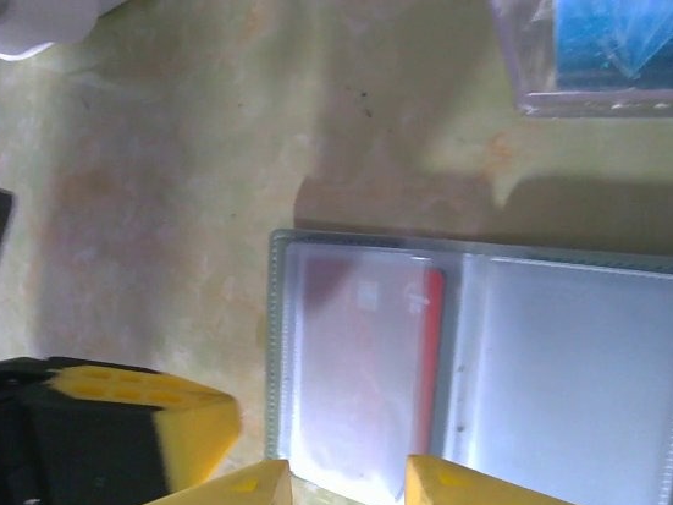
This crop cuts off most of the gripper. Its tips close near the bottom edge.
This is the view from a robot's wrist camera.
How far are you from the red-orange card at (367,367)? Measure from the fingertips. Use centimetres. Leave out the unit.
8.0

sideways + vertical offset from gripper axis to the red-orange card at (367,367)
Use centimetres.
0.8 to the right, 2.4 down

